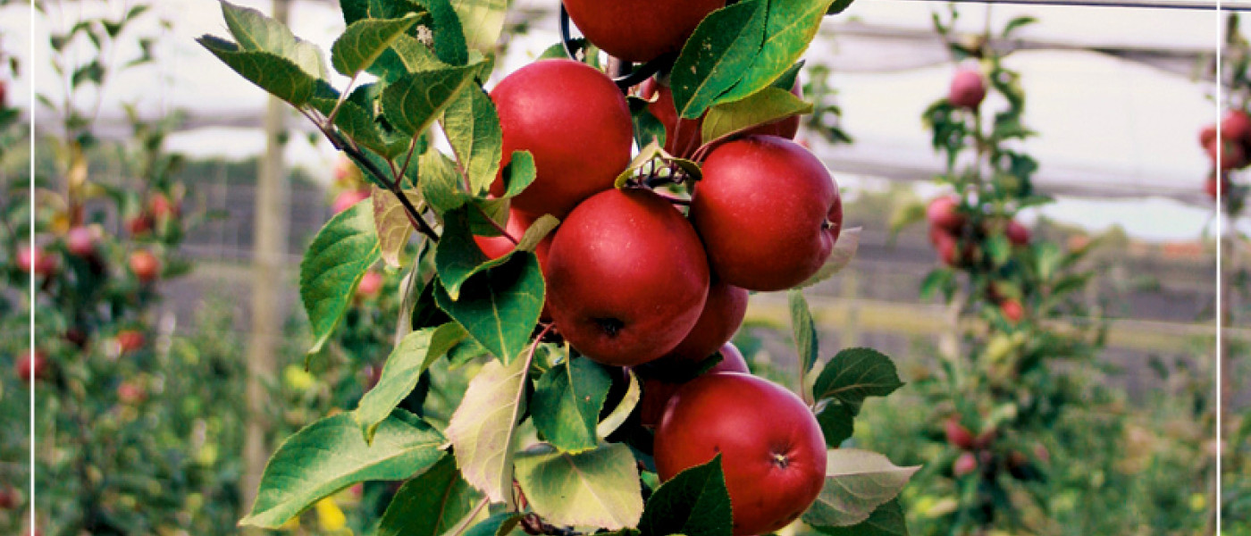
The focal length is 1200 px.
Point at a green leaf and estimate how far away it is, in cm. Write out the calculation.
Position in the image: (340, 463)
Endpoints: (239, 523), (434, 430)
Span in pixels = √((434 − 239)² + (523 − 430)²) = 216 px
Actual span ≈ 9.5 cm
Depth = focal length × actual span / span in pixels = 1200 × 9.5 / 216 = 52.8 cm
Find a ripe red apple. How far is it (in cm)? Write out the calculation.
Position in the image: (625, 278)
Endpoints: (619, 365), (632, 188)
Span in pixels = √((632 − 619)² + (365 − 188)²) = 177 px
Actual span ≈ 7.1 cm
Depth = focal length × actual span / span in pixels = 1200 × 7.1 / 177 = 48.1 cm
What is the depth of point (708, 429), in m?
0.523
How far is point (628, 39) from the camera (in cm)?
51.7
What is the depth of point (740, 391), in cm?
53.5
